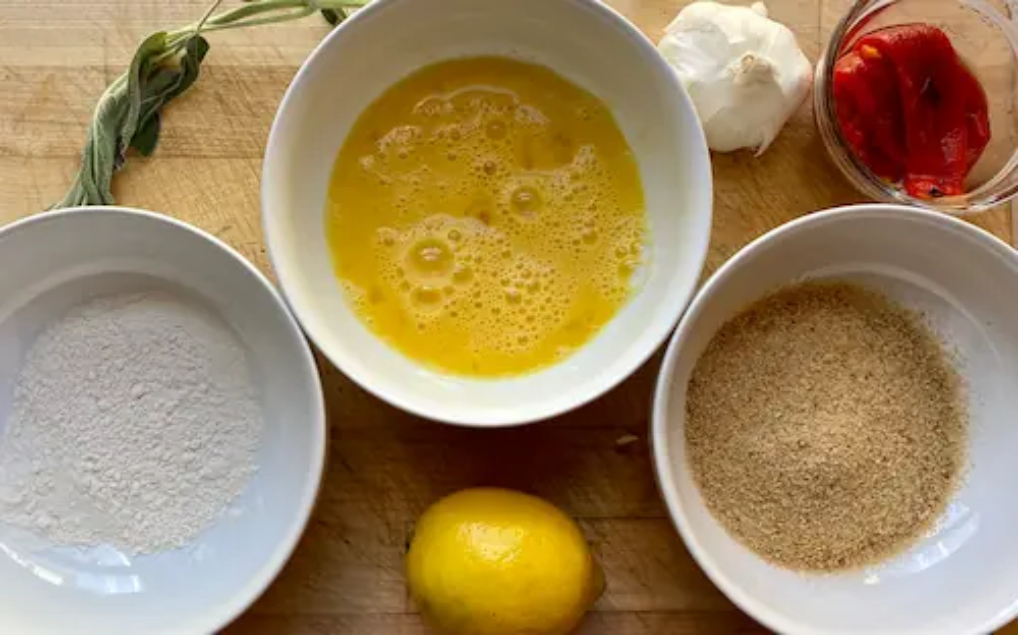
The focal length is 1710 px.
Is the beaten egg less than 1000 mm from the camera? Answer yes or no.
yes

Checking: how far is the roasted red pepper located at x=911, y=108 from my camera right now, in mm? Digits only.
643

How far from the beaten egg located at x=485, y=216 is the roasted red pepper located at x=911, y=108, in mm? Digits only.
165

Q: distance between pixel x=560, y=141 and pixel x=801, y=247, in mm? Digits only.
98

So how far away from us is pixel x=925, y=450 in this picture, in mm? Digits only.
638

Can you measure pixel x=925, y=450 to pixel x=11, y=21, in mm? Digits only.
381

